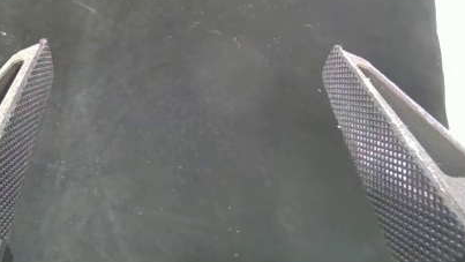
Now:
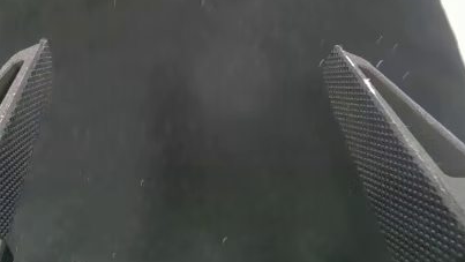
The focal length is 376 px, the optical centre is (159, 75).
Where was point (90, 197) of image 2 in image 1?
[150, 173]
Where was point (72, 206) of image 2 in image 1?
[138, 177]
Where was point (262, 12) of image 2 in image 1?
[280, 47]
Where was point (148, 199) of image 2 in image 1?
[185, 177]
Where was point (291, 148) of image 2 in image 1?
[287, 151]
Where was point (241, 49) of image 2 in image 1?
[260, 76]
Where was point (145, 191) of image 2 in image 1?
[184, 172]
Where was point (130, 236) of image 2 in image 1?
[173, 198]
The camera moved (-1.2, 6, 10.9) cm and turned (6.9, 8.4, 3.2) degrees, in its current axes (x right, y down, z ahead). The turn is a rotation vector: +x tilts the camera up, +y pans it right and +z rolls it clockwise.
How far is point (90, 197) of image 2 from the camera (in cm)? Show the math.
Same point in image 1: (150, 173)
Lens distortion: small
Without the rotation = (150, 173) rotated by (-6.9, -8.4, -3.2) degrees = (100, 227)
Shift in y = 227 - 197 = 30 px
Pixels from centre = 227 - 75 = 152 px
Depth = (focal length × move down - pixels from centre × move ahead) / shift = (376 × 6 - 152 × 10.9) / 30 = (2256 - 1656.8) / 30 = 599.2 / 30 = 20.0 cm
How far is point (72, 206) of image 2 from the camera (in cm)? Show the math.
Same point in image 1: (138, 177)
Lens distortion: small
Without the rotation = (138, 177) rotated by (-6.9, -8.4, -3.2) degrees = (87, 233)
Shift in y = 233 - 206 = 27 px
Pixels from centre = 233 - 75 = 158 px
Depth = (focal length × move down - pixels from centre × move ahead) / shift = (376 × 6 - 158 × 10.9) / 27 = (2256 - 1722.2) / 27 = 533.8 / 27 = 19.8 cm
